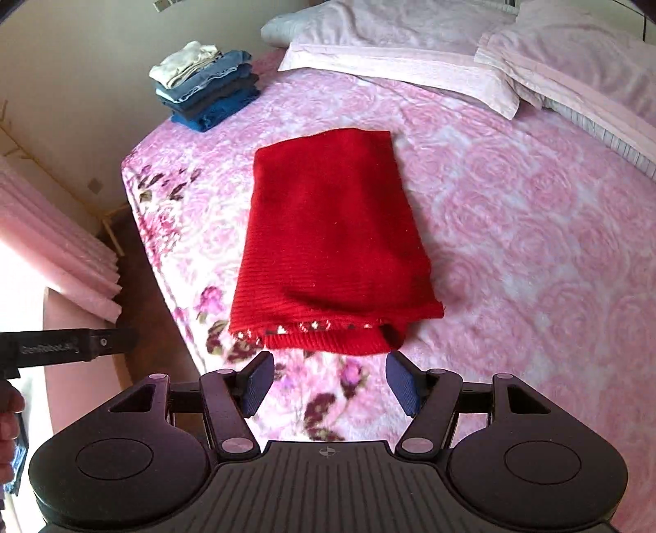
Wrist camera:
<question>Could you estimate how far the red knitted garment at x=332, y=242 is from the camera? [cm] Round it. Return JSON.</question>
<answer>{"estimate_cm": 43}</answer>
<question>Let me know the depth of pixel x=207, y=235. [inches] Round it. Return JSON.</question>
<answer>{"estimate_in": 23}</answer>
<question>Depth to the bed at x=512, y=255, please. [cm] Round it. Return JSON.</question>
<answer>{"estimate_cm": 40}</answer>
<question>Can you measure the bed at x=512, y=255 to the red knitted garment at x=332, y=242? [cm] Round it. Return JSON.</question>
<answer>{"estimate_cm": 27}</answer>
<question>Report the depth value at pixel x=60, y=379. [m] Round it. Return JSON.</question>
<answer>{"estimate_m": 0.78}</answer>
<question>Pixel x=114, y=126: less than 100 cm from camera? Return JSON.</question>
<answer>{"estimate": false}</answer>
